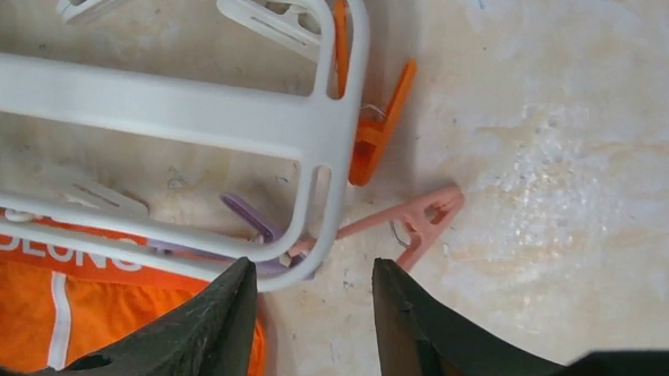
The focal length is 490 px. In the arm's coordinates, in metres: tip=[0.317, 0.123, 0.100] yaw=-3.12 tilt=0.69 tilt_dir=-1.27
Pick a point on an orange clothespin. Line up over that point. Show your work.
Orange clothespin: at (374, 130)
Going straight down, the gripper lands at: (354, 214)
Gap right in the image: about 0.007 m
Gap up in the image: about 0.036 m
Image right, in the arm's axes = (cos(yaw), sin(yaw)) = (cos(-3.12), sin(-3.12)) = (-1.000, -0.022)
Image up, in the arm's axes = (-sin(yaw), cos(yaw)) = (0.022, -1.000)
Move = gap right * image right + gap up * image up = 0.007 * (-1.000, -0.022) + 0.036 * (0.022, -1.000) = (-0.006, -0.036) m
Target = tip + move = (0.317, 0.123) + (-0.006, -0.036) = (0.311, 0.087) m
Length of the move = sqrt((-0.006)^2 + (-0.036)^2) = 0.036 m
Lined up to begin with (within 0.02 m)? 0.036 >= 0.02, so no
